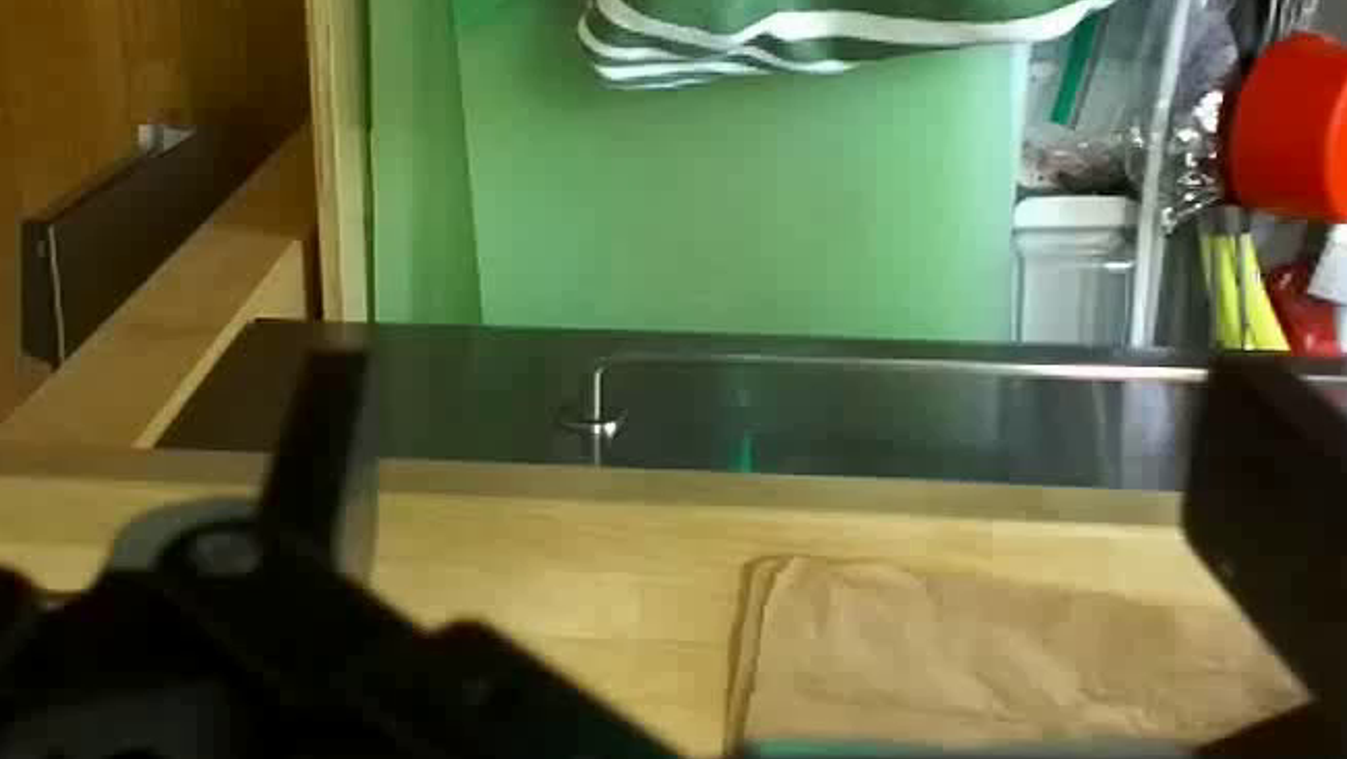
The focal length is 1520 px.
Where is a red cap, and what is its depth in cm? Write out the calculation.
Position in the image: (1312, 133)
Edges: (1294, 217), (1336, 40)
Size in the image = √((1336 − 1294)² + (217 − 40)²) = 182 px
Physical size ≈ 8.7 cm
Depth = focal length × physical size / size in the image = 1520 × 8.7 / 182 = 72.7 cm
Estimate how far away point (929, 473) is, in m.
0.48
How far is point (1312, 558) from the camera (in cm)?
13.6
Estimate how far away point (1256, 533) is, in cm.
14.5
